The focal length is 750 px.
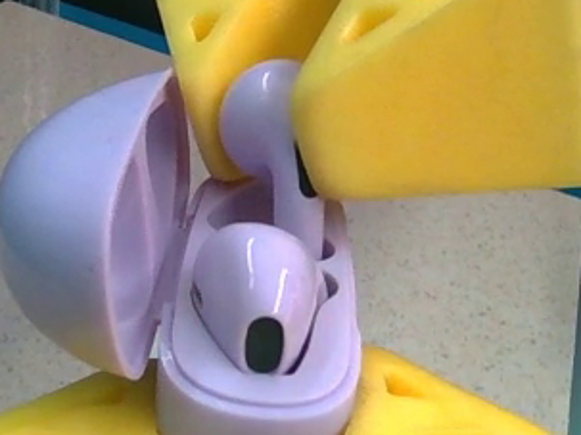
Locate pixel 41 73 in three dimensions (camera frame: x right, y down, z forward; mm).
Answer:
(-260, -149, 751)

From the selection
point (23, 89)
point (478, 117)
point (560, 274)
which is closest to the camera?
point (478, 117)

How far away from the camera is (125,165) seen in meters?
0.07

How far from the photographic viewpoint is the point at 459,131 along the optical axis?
0.09m

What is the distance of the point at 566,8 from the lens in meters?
0.08

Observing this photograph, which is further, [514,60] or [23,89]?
[23,89]

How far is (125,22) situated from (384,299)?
54.0 cm

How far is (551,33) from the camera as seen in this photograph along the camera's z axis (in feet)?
0.27

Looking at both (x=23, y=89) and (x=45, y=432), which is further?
(x=23, y=89)

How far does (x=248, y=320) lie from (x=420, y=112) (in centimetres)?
3.2

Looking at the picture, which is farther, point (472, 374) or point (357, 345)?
point (472, 374)

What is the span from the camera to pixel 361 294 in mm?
571

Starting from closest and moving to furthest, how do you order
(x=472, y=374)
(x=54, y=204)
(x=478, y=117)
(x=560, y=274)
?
(x=54, y=204)
(x=478, y=117)
(x=472, y=374)
(x=560, y=274)

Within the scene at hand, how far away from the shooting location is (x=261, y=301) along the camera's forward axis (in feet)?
0.23

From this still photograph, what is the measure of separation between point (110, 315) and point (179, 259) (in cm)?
1.9

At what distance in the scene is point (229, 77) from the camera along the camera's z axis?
9.5 cm

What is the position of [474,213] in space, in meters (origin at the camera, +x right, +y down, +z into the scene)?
(0.165, -0.005, 0.689)

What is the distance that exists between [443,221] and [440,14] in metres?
0.60

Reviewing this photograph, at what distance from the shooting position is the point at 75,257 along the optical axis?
0.210ft

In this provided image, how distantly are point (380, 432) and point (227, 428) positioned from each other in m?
0.01

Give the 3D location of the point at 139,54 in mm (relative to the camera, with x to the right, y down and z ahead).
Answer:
(-173, -185, 827)

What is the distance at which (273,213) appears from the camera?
92 mm

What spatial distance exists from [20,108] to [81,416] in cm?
67.0
